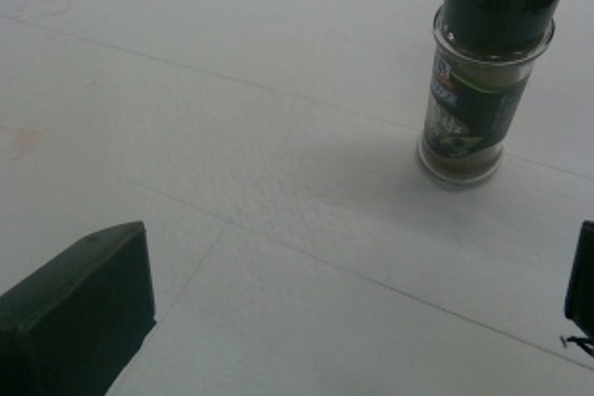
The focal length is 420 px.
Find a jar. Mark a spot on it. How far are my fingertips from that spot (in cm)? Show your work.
Where the fingertips would meet: at (352, 234), depth ≈ 11.2 cm
Jar: at (475, 103), depth ≈ 16.4 cm
Forward = object depth - fingertip depth = 16.4 - 11.2 = 5.2 cm
Right of the fingertips ≈ 5.2 cm
Down from the fingertips ≈ -4.8 cm
Straight-line distance = sqrt(forward^2 + right^2 + down^2) = sqrt(5.2^2 + 5.2^2 + (-4.8)^2) = 8.8 cm
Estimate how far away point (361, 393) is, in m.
0.165
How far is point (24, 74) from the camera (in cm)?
30.0
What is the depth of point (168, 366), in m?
0.179
